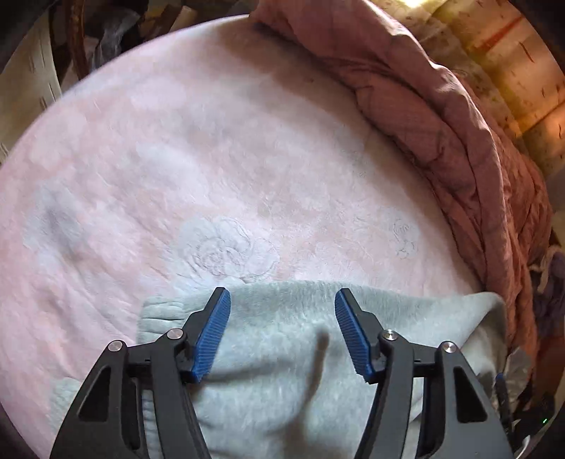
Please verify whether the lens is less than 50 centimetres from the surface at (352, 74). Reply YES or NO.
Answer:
YES
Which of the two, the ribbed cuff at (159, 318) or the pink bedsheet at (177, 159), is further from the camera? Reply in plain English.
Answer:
Looking at the ribbed cuff at (159, 318) and the pink bedsheet at (177, 159), the one further back is the pink bedsheet.
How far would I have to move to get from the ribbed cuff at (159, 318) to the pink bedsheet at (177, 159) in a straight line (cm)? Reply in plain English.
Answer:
Going straight from the ribbed cuff at (159, 318) to the pink bedsheet at (177, 159) covers 11.1 centimetres.
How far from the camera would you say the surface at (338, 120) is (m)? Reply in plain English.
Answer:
The estimated depth of the surface at (338, 120) from the camera is 0.235 metres.
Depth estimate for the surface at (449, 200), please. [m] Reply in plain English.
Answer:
Looking through the camera, the surface at (449, 200) is about 0.289 metres away.
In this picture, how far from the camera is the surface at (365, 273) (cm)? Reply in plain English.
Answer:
The range from the camera to the surface at (365, 273) is 17.5 centimetres.
